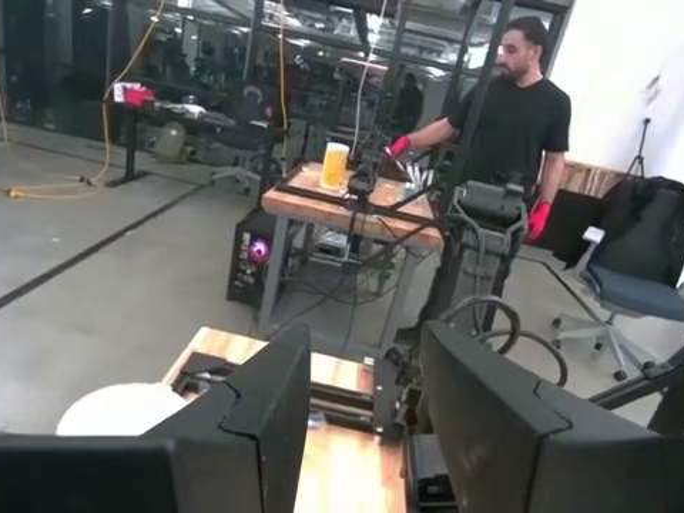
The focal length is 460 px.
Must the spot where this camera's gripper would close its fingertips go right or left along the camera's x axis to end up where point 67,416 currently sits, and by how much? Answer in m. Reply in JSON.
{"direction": "left", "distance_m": 0.224}

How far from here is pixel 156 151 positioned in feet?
16.056

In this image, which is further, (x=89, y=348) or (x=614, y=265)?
(x=614, y=265)

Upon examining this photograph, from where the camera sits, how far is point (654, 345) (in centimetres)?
318.5

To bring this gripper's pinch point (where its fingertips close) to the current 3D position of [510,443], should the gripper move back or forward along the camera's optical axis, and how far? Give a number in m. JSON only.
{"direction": "back", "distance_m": 0.044}

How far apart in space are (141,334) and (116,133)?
125.64 inches

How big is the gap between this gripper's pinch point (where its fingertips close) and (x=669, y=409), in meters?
0.762

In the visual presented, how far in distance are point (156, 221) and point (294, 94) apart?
1.813 m

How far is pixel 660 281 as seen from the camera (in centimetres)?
293.7

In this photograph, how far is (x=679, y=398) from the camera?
666mm

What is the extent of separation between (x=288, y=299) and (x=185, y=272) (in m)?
0.857

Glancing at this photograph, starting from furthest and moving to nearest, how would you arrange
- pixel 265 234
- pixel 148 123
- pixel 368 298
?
pixel 148 123 → pixel 368 298 → pixel 265 234

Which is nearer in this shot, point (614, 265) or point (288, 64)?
point (614, 265)

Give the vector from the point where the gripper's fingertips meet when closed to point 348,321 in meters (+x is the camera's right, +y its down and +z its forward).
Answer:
(0.026, 0.341, 2.465)

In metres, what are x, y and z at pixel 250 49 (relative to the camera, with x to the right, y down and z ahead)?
(-0.871, -1.957, 4.333)

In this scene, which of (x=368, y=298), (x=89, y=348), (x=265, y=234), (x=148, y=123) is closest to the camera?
(x=89, y=348)

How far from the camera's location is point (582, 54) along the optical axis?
14.295 feet

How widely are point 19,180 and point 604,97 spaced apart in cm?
539.4

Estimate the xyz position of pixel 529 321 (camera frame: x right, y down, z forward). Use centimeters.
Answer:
(133.4, 46.3, 331.3)

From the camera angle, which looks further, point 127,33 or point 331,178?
point 127,33

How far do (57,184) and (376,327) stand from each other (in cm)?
321.5

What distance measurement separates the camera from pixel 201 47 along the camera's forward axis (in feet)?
14.419

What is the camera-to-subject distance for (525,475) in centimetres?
6.2

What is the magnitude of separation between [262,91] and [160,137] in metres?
1.268

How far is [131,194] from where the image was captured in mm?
4199

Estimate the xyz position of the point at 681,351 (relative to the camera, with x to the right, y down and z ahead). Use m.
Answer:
(0.482, 0.135, 0.660)

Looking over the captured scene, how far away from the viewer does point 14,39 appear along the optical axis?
4530 millimetres
